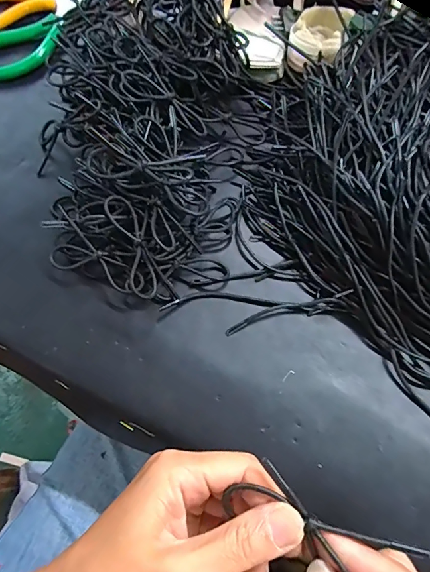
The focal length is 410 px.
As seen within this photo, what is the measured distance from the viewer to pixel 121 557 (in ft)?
0.536

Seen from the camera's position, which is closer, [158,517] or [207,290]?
[158,517]

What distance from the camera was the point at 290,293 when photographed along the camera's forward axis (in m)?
0.305

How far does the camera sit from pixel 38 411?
3.118 feet

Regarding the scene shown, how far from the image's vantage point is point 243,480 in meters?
0.189

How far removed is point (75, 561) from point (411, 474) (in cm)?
19.7

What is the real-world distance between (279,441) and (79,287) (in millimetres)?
173

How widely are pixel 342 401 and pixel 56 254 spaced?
221mm

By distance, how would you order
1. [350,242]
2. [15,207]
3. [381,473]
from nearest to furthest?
[381,473]
[350,242]
[15,207]

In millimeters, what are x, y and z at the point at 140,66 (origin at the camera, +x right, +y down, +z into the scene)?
(-57, -169, 320)

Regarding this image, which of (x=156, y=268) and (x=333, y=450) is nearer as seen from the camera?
(x=333, y=450)

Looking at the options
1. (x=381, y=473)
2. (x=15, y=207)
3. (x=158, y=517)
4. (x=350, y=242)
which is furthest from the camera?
(x=15, y=207)

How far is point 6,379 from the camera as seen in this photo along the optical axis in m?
0.966

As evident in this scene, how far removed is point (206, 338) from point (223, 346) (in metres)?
0.013

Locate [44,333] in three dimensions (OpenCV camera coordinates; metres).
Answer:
(-0.121, 0.034, 0.291)

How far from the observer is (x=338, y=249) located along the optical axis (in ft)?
0.920

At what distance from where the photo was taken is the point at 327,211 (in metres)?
0.286

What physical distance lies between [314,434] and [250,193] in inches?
7.26

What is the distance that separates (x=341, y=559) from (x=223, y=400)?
0.116 meters

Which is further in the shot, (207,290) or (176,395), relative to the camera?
(207,290)

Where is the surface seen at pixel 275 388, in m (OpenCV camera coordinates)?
(0.040, 0.068, 0.271)

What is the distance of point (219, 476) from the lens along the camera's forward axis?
18.8 centimetres

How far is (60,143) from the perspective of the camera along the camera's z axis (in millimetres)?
329
